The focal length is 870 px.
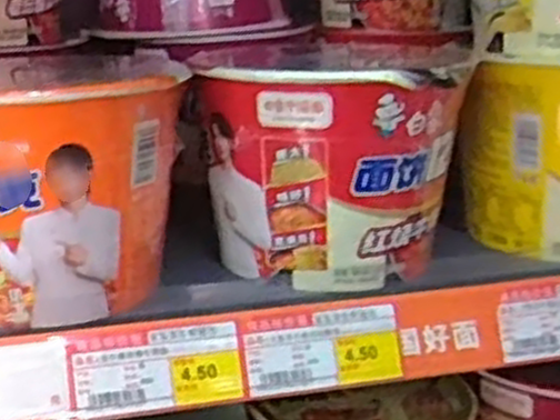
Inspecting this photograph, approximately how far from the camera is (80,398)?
14.88 inches

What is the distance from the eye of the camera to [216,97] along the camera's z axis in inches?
16.48

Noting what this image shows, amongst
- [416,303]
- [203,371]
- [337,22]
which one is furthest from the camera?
[337,22]

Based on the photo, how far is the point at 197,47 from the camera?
59.9 centimetres

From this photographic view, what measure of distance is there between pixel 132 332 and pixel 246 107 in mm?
116

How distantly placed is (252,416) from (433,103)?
0.207m

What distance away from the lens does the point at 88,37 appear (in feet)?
2.069

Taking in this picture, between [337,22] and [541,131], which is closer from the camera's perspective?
[541,131]

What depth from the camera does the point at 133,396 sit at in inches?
15.13

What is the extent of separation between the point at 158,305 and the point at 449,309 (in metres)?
0.143

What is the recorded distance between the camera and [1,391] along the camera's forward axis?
14.52 inches

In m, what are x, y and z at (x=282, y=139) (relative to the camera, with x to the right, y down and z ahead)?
(0.001, -0.033, 0.405)

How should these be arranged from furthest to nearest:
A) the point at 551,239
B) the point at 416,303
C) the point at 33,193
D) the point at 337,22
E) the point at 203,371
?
1. the point at 337,22
2. the point at 551,239
3. the point at 416,303
4. the point at 203,371
5. the point at 33,193

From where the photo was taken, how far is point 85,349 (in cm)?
37.9

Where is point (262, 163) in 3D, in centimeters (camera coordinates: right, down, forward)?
(-0.9, -2.2, 41.4)

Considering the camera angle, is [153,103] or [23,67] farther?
[23,67]

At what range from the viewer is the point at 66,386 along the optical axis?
0.376m

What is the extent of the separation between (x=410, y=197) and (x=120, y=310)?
15.1 cm

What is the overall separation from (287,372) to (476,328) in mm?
101

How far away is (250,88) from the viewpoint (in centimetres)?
40.1

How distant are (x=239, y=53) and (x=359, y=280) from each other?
22.4 cm

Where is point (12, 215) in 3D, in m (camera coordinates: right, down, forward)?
(-0.113, 0.002, 0.360)
